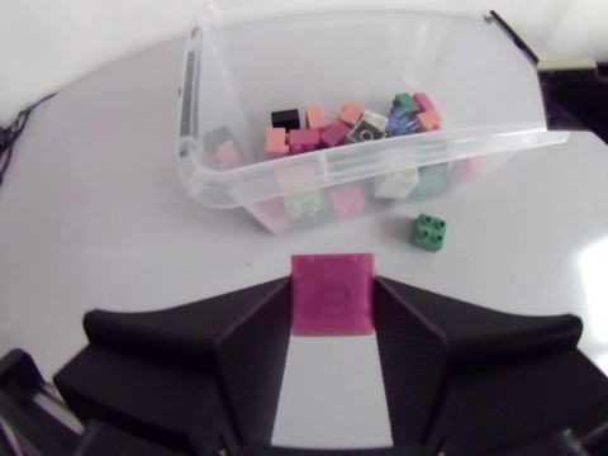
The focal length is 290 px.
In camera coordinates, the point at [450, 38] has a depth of 23.6 cm.
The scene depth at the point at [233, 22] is 19.5 cm.
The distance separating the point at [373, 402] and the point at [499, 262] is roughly 21.2 cm.
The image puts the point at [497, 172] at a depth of 31.6 cm.
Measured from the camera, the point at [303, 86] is 28.5 cm away.
